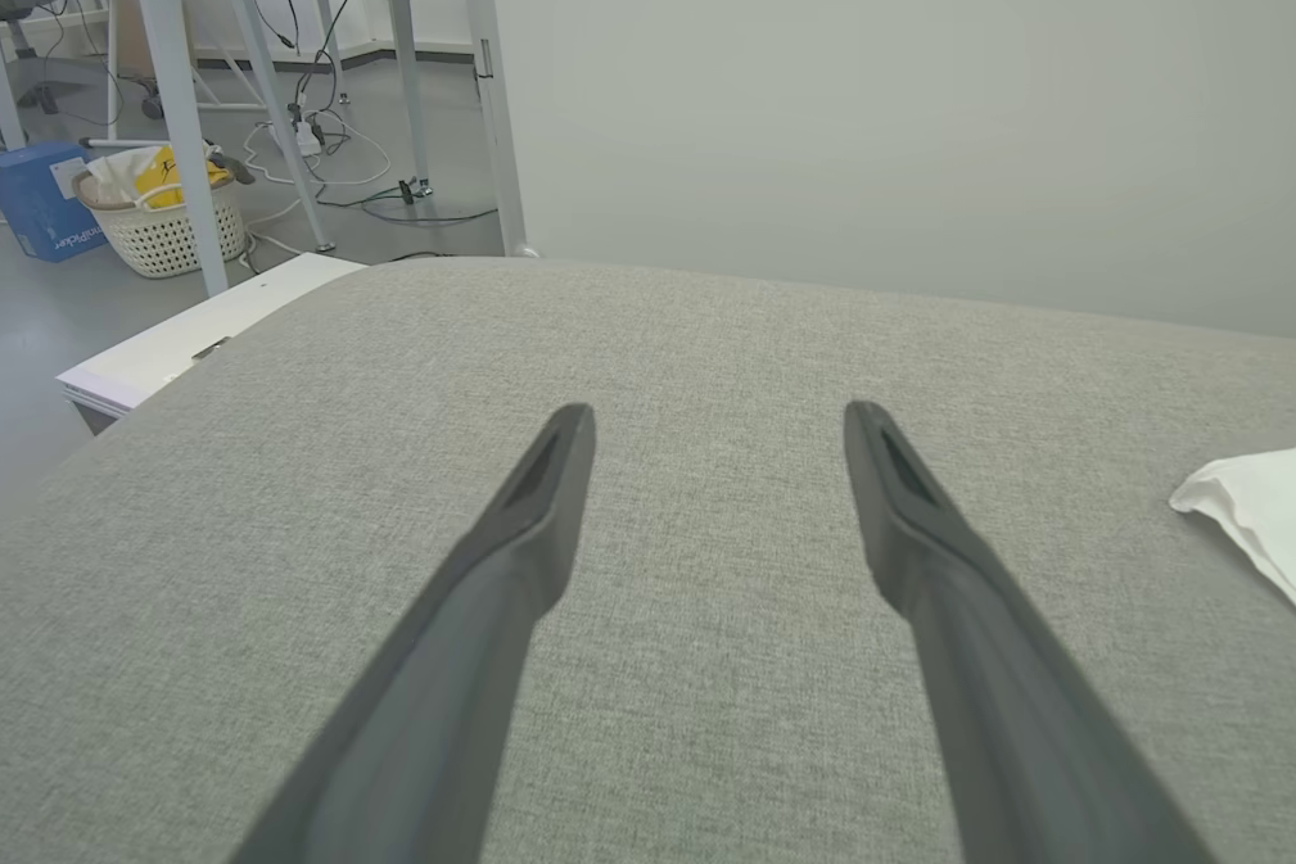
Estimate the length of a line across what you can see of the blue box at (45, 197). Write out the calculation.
Actual size ~ 21.5 cm
Edge pixels: (29, 147), (66, 259)
Size in the image = sqrt((66 - 29)**2 + (259 - 147)**2) = 118 px
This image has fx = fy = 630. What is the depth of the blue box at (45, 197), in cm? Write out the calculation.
Depth = focal length * actual size / size in the image = 630 * 21.5 / 118 = 114.8 cm
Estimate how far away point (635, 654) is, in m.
0.193
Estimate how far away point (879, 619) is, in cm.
20.2
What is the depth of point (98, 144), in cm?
163.6
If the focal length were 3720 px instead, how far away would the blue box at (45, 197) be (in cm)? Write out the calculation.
Depth = focal length * actual size / size in the image = 3720 * 21.5 / 118 = 677.8 cm
